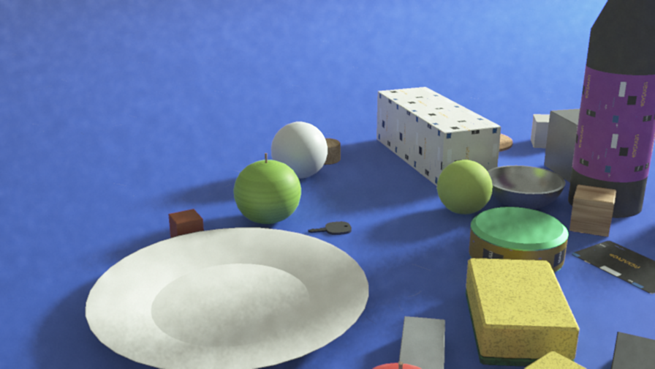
Q: Please tell me the depth of pixel (141, 269) as seen from the camera. Reply in plain English.
A: Pixel (141, 269) appears at a camera distance of 23.8 in.
Q: What is the direct line distance between the key at (334, 228) and the box at (434, 131)? Reply in plain English.
A: The vector from the key at (334, 228) to the box at (434, 131) has a length of 7.3 in.
Q: What is the depth value of pixel (80, 19)? Reply in plain English.
A: The estimated depth of pixel (80, 19) from the camera is 79.2 in.
Q: How do the box at (434, 131) and the plate at (226, 299) compare, which is closer to the camera? Reply in plain English.
A: Looking at the box at (434, 131) and the plate at (226, 299), what sits nearer the lens is the plate.
Q: Please report the distance between the lens and pixel (89, 34). Reply in plain English.
A: Looking through the camera, pixel (89, 34) is about 69.8 in away.
Q: What is the depth value of the key at (334, 228)? Reply in plain English.
A: The depth of the key at (334, 228) is 27.7 in.
Q: between pixel (558, 170) and the cube at (592, 210) which is further from camera
Reply in plain English.
A: Between pixel (558, 170) and the cube at (592, 210), the one lying at greater depth is pixel (558, 170).
Q: how far away is the plate at (226, 299) from the cube at (592, 210)
Reply in plain English.
A: The Euclidean distance from the cube at (592, 210) to the plate at (226, 299) measures 14.3 in.
